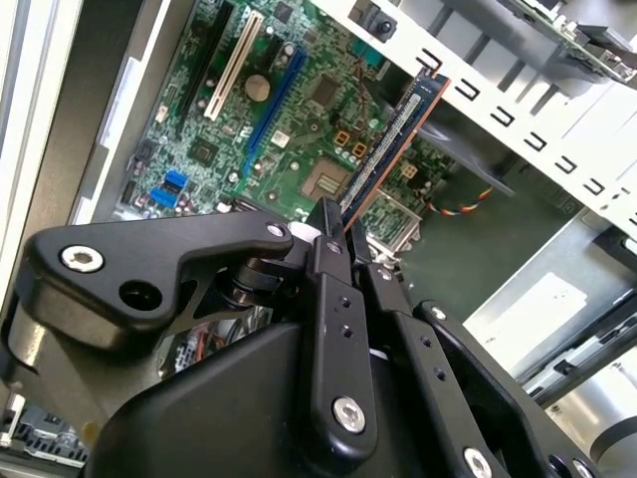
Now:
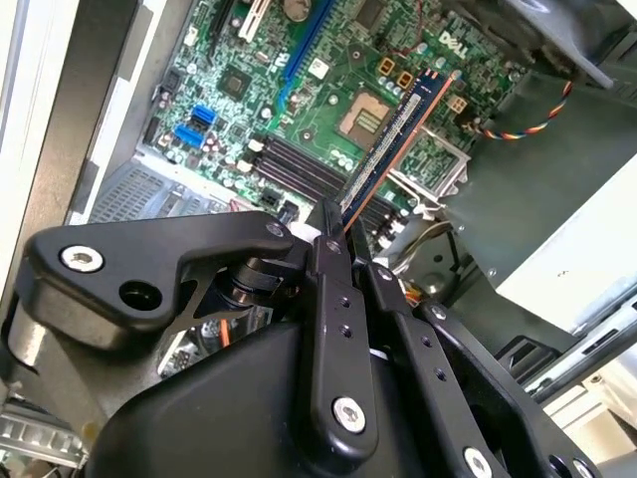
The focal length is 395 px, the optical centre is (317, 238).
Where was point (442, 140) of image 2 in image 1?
[396, 202]
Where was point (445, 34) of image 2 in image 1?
hidden
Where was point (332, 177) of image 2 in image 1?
hidden
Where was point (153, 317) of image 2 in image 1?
on the gripper
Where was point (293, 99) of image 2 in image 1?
[257, 165]
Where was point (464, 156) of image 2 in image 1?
[416, 217]
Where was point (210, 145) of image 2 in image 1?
[182, 207]
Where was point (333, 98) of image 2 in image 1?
[295, 164]
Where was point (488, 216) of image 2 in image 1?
[432, 279]
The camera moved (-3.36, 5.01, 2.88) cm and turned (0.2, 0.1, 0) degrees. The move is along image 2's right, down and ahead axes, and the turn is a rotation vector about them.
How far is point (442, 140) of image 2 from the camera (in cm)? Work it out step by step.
Match in image 1: (396, 202)
Lens distortion: small
Without the rotation = (396, 202) rotated by (-0.2, -0.1, 0) degrees = (395, 203)
Shift in y = 203 - 140 = 63 px
Pixels from centre = 203 - 238 = -35 px
Depth = (focal length · move down - pixels from centre · move ahead) / shift = (395 · 5.01 - (-35) · 2.88) / 63 = (1978.95 - (-100.8)) / 63 = 2079.75 / 63 = 33.0 cm
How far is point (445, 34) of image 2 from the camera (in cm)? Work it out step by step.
Match in image 1: hidden, so can't triangulate
Depth by eye ≈ 30.1 cm
